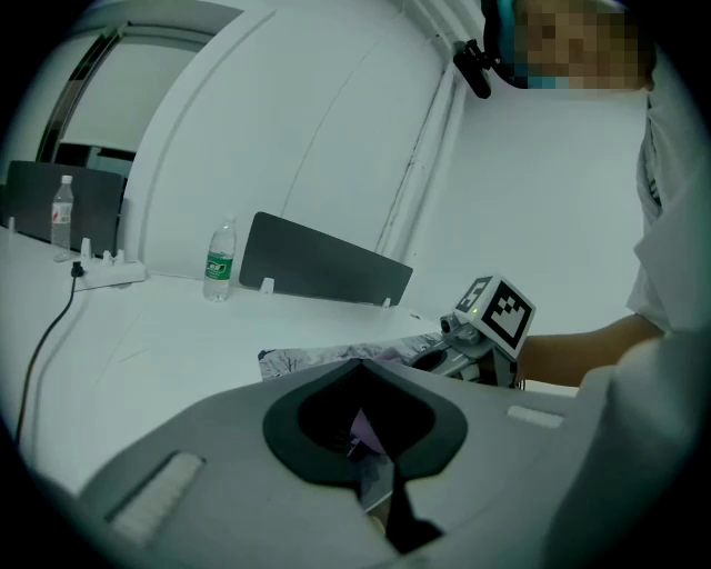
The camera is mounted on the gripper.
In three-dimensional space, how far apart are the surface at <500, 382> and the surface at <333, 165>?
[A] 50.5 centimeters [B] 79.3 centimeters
B
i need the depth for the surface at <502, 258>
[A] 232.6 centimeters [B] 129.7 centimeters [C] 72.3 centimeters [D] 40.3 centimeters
C
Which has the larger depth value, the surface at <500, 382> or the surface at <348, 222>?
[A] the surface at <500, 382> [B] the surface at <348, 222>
B
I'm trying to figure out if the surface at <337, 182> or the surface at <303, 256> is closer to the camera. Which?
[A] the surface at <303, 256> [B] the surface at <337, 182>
A
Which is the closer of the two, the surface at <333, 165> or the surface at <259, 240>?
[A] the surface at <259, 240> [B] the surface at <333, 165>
A
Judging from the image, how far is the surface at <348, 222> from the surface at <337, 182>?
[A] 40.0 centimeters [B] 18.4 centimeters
B
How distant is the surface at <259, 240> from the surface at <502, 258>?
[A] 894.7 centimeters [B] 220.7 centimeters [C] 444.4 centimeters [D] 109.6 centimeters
D
